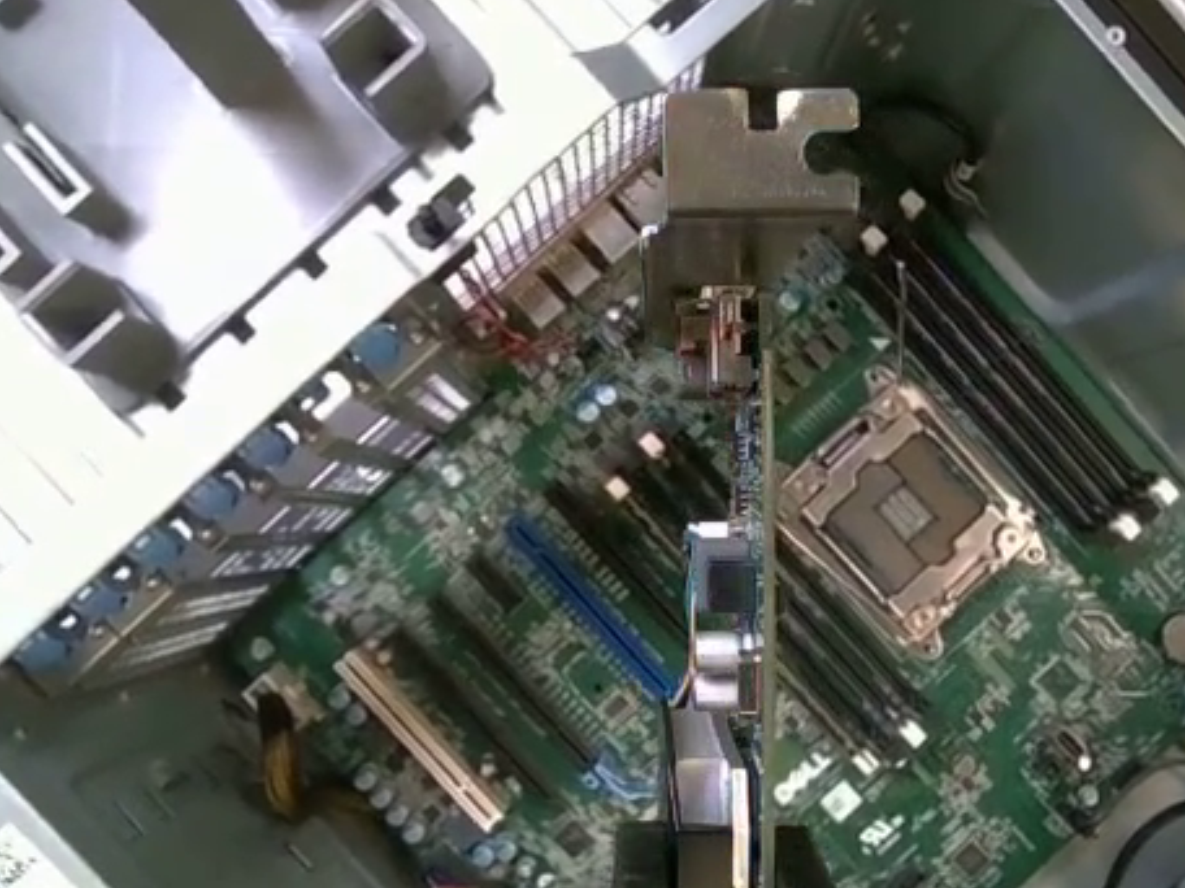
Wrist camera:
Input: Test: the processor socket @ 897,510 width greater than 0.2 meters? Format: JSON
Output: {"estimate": false}
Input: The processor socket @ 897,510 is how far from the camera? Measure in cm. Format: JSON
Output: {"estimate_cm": 40.1}
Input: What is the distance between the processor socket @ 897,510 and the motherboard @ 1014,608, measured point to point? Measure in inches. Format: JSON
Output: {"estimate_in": 2.4}
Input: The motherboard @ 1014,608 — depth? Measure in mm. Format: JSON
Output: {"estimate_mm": 405}
